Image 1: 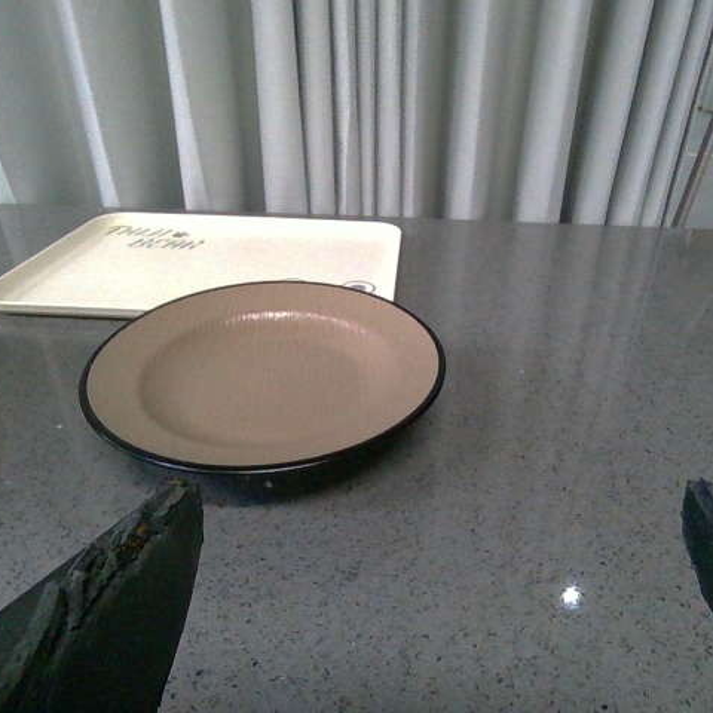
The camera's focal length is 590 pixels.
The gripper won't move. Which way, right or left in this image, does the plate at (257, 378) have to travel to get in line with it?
right
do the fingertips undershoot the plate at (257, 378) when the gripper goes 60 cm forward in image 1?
No
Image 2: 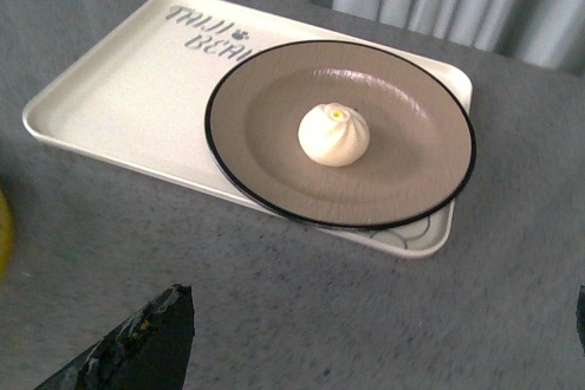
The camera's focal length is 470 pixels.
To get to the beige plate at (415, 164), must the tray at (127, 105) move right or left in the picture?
right
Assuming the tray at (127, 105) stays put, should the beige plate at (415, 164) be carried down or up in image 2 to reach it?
up
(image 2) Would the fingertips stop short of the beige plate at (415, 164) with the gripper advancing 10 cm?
Yes
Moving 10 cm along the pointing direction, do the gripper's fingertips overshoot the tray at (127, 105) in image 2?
No
